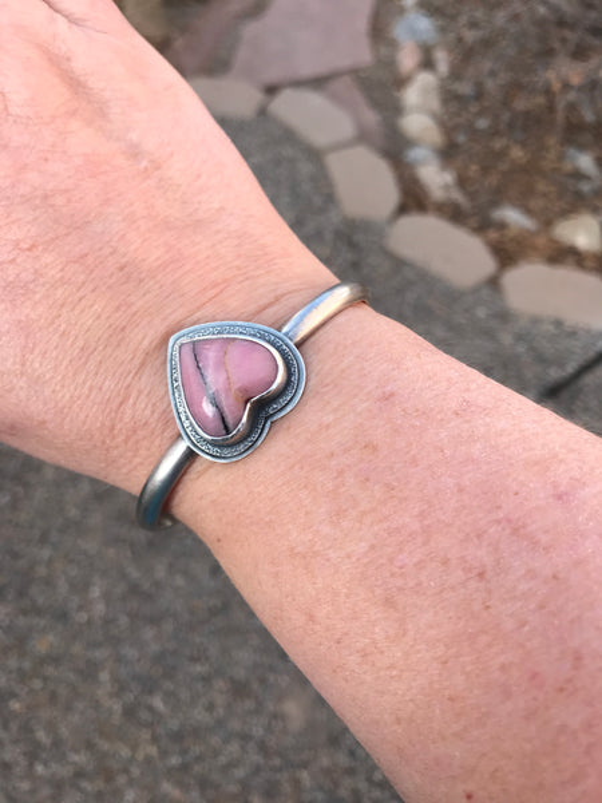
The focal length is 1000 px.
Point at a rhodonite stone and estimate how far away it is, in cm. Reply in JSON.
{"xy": [224, 380], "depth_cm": 18.3}
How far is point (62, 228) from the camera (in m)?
0.202
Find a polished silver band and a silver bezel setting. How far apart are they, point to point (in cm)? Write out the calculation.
Polished silver band: at (185, 451), depth ≈ 18.6 cm
Silver bezel setting: at (254, 407), depth ≈ 18.2 cm
Offset across the image ≈ 1.6 cm
Depth offset = 18.6 - 18.2 = 0.4 cm
Straight-line distance = sqrt(offset across the image^2 + depth offset^2) = sqrt(1.6^2 + 0.4^2) = 1.6 cm
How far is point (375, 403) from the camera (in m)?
0.184
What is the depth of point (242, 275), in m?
0.204
